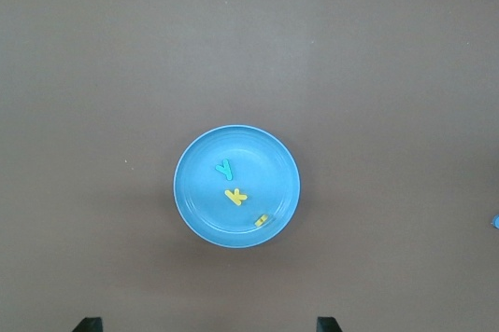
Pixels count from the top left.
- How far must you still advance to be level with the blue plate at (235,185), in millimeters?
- approximately 426 mm
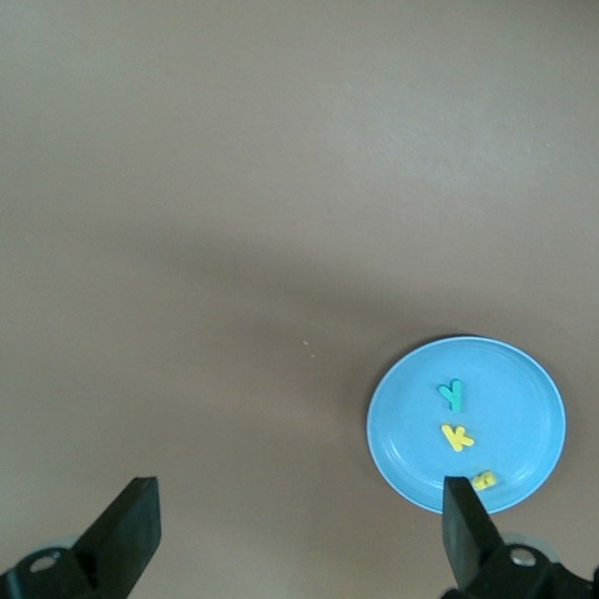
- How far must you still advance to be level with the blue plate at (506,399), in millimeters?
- approximately 327 mm
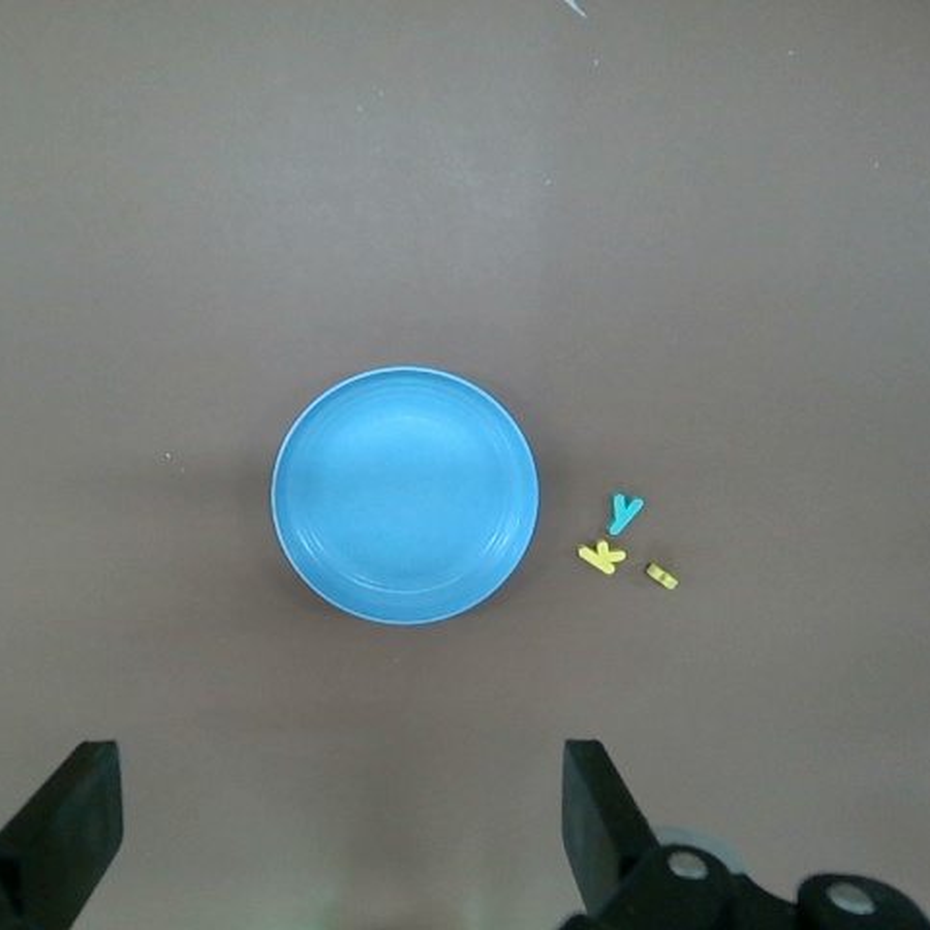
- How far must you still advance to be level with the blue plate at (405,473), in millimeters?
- approximately 413 mm
